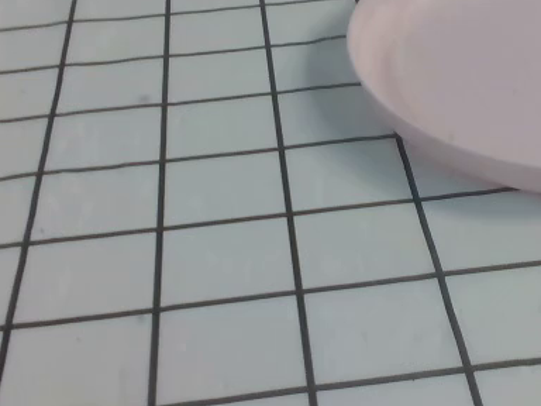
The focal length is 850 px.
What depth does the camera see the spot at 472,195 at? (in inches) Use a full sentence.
The spot at 472,195 sits 12.4 in from the camera.
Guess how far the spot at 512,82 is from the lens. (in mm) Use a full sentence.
The spot at 512,82 is at a depth of 360 mm.
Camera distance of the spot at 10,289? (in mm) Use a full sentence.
From the lens, the spot at 10,289 is about 303 mm away.
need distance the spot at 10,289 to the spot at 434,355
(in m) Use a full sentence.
As the crow flies, the spot at 10,289 to the spot at 434,355 is 0.148 m.
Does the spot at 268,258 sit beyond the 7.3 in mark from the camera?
Yep
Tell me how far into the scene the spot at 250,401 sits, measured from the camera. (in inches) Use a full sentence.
The estimated depth of the spot at 250,401 from the camera is 10.1 in.
